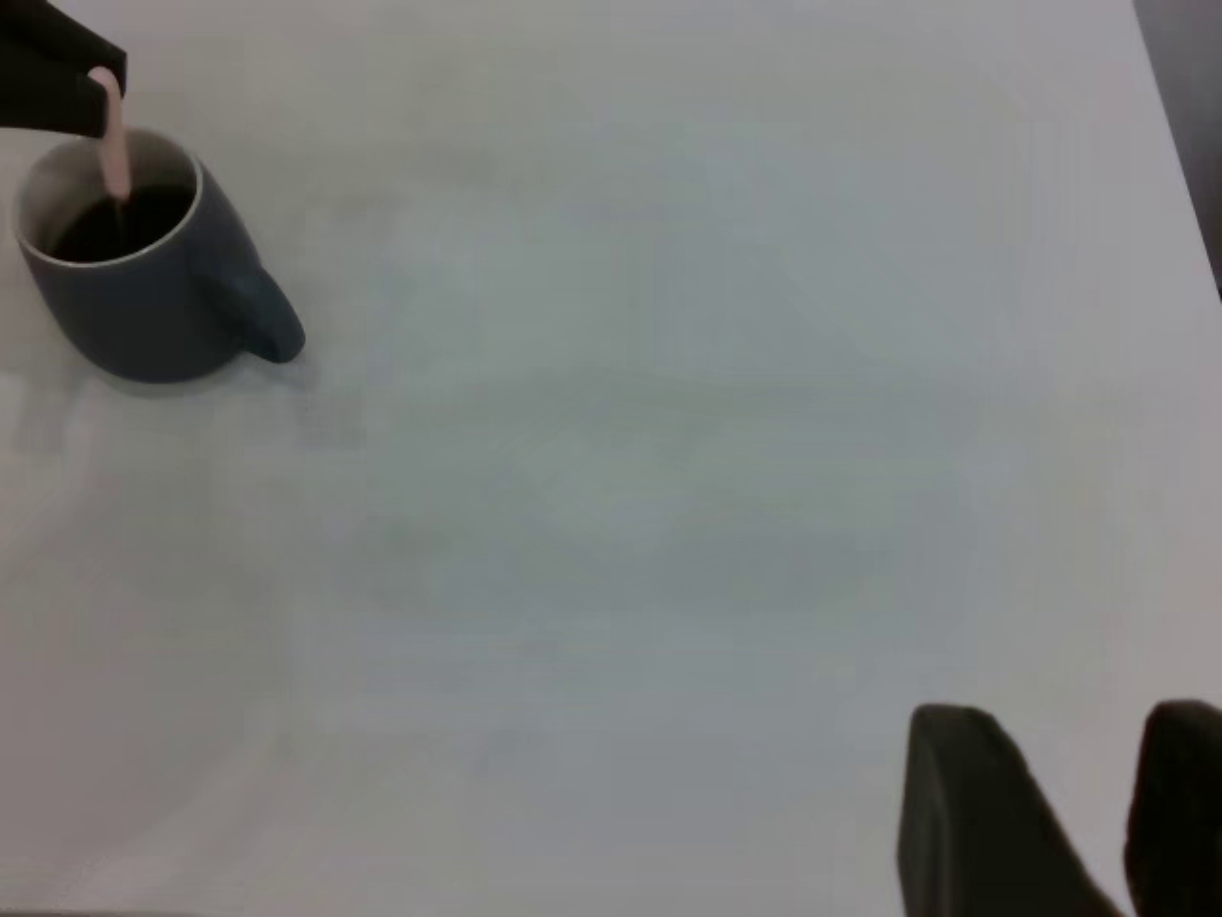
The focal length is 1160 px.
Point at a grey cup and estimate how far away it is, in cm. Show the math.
Location: (142, 289)
Edges: (56, 322), (237, 215)
Span in the image = √((237 − 56)² + (322 − 215)²) = 210 px
True span ≈ 9.8 cm
Distance = focal length × true span / span in the image = 1160 × 9.8 / 210 = 54.1 cm
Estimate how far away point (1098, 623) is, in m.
0.516
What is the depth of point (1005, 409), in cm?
57.0
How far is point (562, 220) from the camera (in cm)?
62.4
